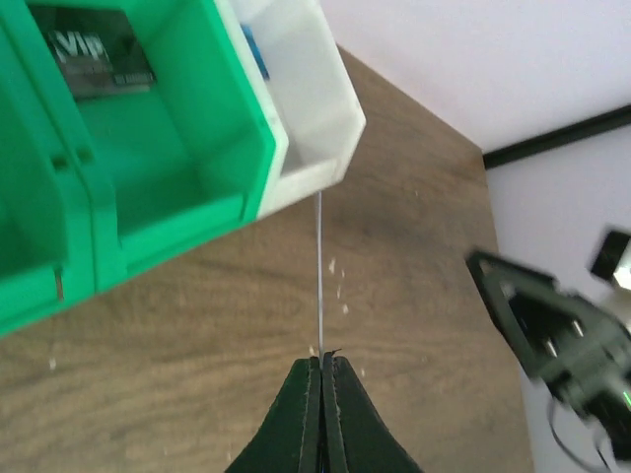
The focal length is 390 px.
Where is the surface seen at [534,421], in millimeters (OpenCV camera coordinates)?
(401, 338, 711)

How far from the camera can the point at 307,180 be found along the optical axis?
328 millimetres

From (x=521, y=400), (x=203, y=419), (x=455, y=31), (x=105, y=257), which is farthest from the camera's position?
(x=521, y=400)

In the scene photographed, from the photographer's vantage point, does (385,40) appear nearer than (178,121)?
No

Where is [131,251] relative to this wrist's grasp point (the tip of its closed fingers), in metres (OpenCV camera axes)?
(-0.101, -0.028, 0.110)

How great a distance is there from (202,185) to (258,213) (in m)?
0.05

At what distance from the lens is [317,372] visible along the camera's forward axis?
8.2 centimetres

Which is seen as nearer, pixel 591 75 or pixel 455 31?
pixel 455 31

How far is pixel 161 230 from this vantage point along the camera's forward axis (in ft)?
0.71

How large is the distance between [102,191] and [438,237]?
49.1 centimetres

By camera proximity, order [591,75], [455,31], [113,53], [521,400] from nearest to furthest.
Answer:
[113,53]
[455,31]
[591,75]
[521,400]

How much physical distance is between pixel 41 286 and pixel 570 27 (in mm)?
616

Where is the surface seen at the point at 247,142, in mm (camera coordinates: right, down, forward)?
(-47, -64, 253)

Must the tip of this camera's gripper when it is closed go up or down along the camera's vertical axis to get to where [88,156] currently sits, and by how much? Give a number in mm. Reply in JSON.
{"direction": "up", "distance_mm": 70}

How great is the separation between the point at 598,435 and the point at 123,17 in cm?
86.7

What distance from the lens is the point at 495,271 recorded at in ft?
0.88

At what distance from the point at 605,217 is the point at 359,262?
0.55 m

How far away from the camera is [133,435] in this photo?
22.6cm

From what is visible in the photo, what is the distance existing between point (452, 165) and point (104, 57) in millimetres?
577

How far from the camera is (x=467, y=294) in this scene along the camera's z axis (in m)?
0.61

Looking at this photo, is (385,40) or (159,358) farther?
(385,40)

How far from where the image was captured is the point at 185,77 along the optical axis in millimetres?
262

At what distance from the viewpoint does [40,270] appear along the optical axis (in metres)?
0.17

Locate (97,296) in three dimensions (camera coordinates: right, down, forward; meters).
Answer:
(-0.132, 0.033, 0.228)

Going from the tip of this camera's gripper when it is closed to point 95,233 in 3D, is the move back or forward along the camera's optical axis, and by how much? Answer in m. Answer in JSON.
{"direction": "forward", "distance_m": 0.078}

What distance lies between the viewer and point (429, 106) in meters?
0.65

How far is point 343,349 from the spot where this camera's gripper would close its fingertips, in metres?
0.29
